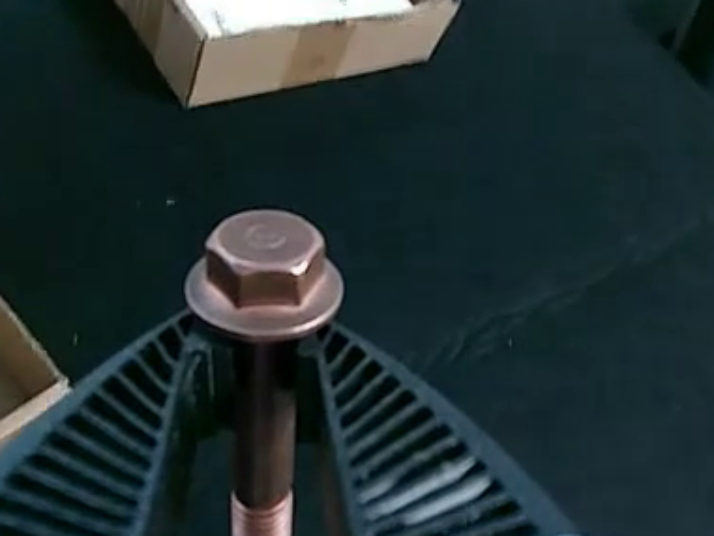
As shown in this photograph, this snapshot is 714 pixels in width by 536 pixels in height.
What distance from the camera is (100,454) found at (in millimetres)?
95

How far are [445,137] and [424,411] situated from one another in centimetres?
44.3

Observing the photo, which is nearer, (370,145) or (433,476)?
(433,476)

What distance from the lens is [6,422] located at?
29.7cm

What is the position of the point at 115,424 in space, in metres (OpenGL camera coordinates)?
(-0.028, -0.018, -0.102)

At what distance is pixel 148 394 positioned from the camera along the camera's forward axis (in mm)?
108

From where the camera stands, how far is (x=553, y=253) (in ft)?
1.650

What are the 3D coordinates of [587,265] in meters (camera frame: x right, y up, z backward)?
(0.135, 0.002, -0.509)

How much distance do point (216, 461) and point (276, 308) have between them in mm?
246

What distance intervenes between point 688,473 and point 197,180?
286mm

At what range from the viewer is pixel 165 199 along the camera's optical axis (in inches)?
16.48

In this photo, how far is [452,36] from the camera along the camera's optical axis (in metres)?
0.608

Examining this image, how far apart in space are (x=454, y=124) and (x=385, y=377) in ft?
1.488

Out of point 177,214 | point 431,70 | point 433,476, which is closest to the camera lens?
point 433,476

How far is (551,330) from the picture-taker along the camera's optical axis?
18.25 inches

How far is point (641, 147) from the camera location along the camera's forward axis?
0.609m

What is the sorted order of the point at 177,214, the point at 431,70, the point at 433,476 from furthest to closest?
the point at 431,70
the point at 177,214
the point at 433,476

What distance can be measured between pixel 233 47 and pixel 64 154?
10.8 centimetres

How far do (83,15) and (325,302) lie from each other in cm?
43.0

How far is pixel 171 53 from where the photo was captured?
0.467 m

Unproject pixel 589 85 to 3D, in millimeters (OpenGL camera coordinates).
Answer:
(174, 137, -635)

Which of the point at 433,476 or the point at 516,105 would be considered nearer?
the point at 433,476

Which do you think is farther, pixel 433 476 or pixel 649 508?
pixel 649 508
